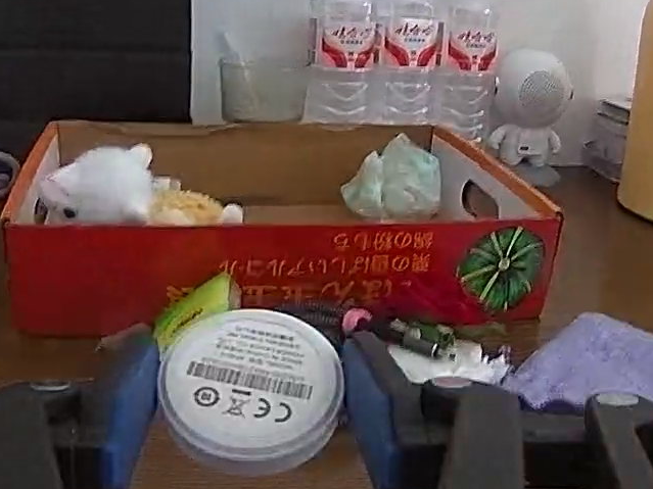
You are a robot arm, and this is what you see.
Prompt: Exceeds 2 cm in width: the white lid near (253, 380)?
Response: Yes.

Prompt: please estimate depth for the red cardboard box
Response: Approx. 42.6 cm.

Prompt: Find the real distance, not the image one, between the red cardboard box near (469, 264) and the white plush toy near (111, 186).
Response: Approx. 20.6 cm.

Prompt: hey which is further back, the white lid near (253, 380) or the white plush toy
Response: The white plush toy.

